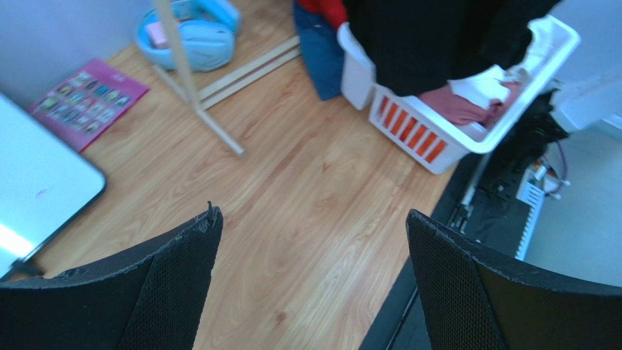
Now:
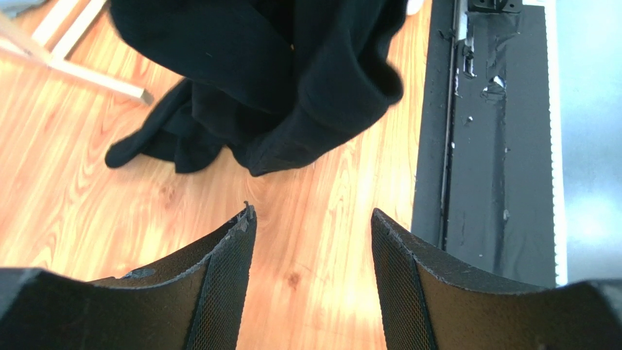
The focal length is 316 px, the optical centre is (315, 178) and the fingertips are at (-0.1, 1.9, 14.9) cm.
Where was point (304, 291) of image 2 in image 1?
[284, 328]
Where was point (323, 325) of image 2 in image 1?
out of view
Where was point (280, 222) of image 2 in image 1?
[289, 273]
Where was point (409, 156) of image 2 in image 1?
[394, 268]
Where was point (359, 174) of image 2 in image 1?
[355, 266]
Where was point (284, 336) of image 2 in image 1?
out of view
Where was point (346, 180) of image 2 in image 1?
[344, 265]
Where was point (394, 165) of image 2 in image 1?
[382, 269]
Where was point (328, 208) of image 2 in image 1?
[324, 279]
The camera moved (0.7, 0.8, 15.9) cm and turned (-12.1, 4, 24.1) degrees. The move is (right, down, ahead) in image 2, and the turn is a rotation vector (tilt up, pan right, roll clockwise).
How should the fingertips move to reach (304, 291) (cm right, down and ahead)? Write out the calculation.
In image 1: (284, 328)
Lens distortion: small
Corrected for the turn = (284, 328) rotated by (12.1, -4, -24.1) degrees = (312, 259)
Shift in y = 259 - 291 = -32 px
Pixels from centre = 259 - 178 = 81 px
Depth = (focal length × move down - pixels from centre × move ahead) / shift = (316 × 0.8 - 81 × 15.9) / (-32) = (252.8 - 1287.9) / (-32) = -1035.1 / (-32) = 32.3 cm
Right of the camera ≈ -1.1 cm
Down from the camera ≈ 11.7 cm
From the fingertips = (right, down, depth) - fingertips = (-1.1, 11.7, 32.3) - (-0.1, 1.9, 14.9) = (-1.0, 9.8, 17.4) cm
Is that point where the fingertips would close? no
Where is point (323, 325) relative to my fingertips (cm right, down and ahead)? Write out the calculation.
In image 1: out of view, so can't triangulate
Depth ≈ 31.8 cm
Right of the camera ≈ 0.9 cm
Down from the camera ≈ 15.0 cm
From the fingertips = (right, down, depth) - fingertips = (0.9, 15.0, 31.8) - (-0.1, 1.9, 14.9) = (1.0, 13.1, 16.9) cm
Is that point where the fingertips would close? no
